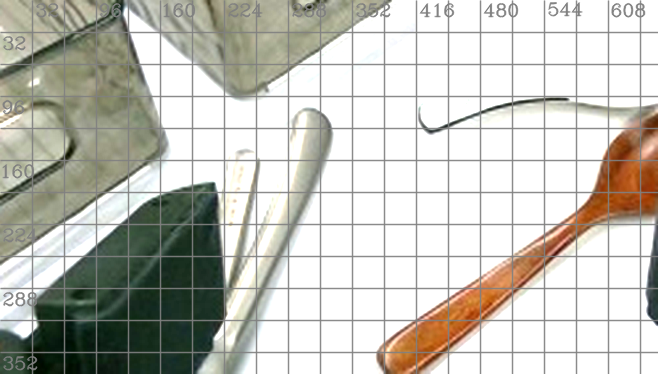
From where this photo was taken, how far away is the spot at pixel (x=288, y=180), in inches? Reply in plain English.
Approximately 9 inches.
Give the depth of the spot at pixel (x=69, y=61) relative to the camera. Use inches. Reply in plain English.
Around 7 inches.
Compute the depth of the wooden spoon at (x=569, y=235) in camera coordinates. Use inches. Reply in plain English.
9 inches, roughly.
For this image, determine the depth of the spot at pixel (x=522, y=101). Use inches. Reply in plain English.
Approximately 10 inches.
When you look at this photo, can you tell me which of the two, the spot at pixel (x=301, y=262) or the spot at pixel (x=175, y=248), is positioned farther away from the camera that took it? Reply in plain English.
The spot at pixel (x=301, y=262) lies farther out.
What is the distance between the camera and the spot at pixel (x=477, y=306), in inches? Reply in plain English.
Its depth is about 8 inches.
